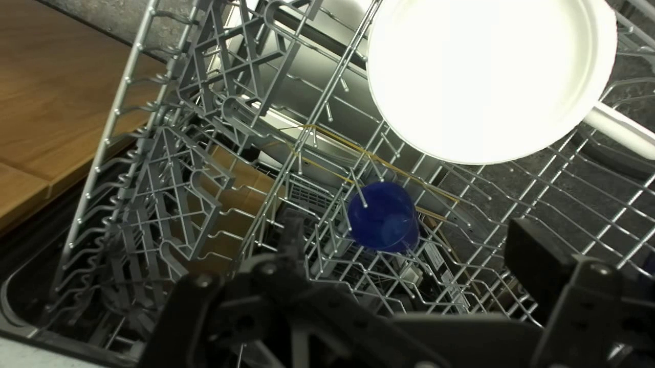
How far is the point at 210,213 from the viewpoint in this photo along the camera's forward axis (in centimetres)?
30.3

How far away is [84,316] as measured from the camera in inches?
15.76

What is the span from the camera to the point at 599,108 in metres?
0.286

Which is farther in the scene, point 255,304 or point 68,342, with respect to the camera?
point 68,342

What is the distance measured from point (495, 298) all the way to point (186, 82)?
0.463m

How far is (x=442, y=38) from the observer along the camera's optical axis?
1.002 ft

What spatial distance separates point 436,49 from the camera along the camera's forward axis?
31.1 centimetres

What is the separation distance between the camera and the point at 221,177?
0.299 metres

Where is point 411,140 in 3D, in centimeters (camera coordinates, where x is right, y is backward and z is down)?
(7.6, -34.6, -4.1)

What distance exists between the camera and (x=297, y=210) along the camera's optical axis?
0.495 metres

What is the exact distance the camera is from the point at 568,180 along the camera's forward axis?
484 millimetres

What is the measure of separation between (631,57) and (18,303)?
564 mm

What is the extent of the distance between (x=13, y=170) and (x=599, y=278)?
42.6 centimetres

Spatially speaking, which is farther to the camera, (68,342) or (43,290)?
(43,290)

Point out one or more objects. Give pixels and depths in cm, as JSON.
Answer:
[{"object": "blue cup", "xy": [383, 217], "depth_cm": 41.1}]

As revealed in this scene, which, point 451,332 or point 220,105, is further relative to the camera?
point 220,105

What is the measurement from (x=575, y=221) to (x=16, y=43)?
2.732 ft

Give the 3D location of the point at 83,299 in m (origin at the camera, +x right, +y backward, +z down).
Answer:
(-0.250, -0.383, 0.117)
